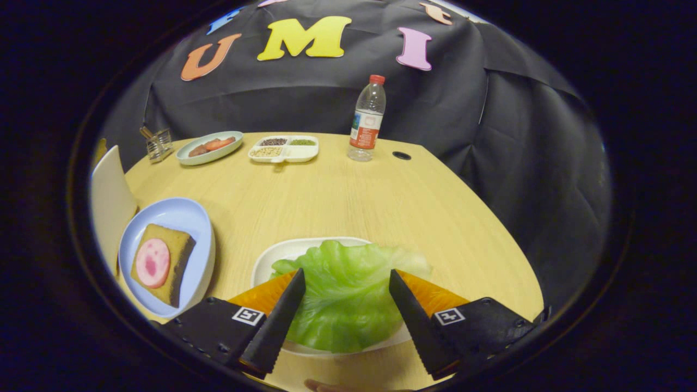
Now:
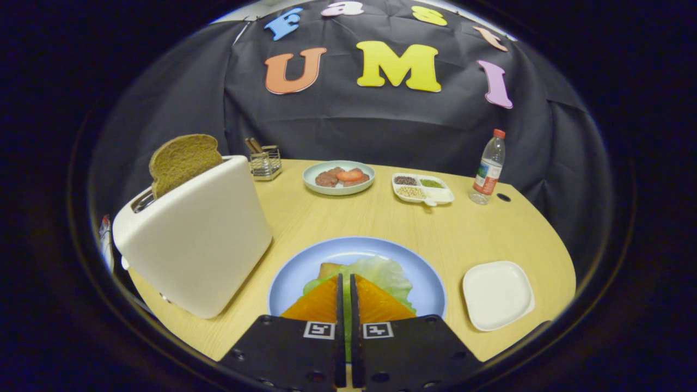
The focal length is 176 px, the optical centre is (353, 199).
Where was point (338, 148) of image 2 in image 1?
[232, 121]
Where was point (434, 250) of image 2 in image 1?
[253, 210]
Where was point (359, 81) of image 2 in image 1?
[259, 57]
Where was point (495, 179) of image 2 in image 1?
[372, 129]
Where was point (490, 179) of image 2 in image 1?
[364, 130]
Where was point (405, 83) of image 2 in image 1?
[305, 52]
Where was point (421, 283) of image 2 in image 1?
[206, 244]
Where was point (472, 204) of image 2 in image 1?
[346, 161]
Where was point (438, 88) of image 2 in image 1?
[340, 53]
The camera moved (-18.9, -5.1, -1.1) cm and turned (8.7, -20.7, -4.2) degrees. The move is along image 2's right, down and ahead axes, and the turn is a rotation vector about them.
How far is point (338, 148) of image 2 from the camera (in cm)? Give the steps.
Match in image 1: (232, 121)
Lens distortion: too large to triangulate
Depth by eye ~ 72.9 cm
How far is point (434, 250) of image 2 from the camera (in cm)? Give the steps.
Match in image 1: (253, 210)
Lens distortion: too large to triangulate
Depth by eye ~ 25.5 cm
